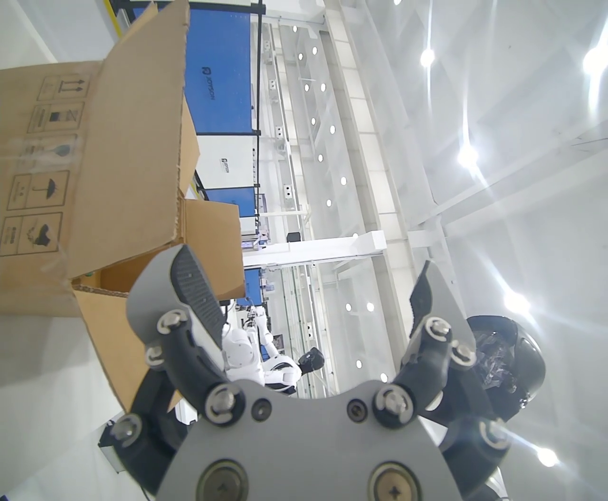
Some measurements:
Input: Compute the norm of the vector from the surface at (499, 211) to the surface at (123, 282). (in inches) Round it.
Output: 183 inches.
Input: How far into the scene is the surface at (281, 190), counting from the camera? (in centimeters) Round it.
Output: 677 centimeters.
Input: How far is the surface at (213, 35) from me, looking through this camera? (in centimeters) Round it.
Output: 183 centimeters.
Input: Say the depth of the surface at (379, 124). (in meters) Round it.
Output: 5.22 meters.
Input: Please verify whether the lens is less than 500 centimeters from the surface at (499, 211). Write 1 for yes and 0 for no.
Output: 1
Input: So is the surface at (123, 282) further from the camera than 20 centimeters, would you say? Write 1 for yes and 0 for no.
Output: 1
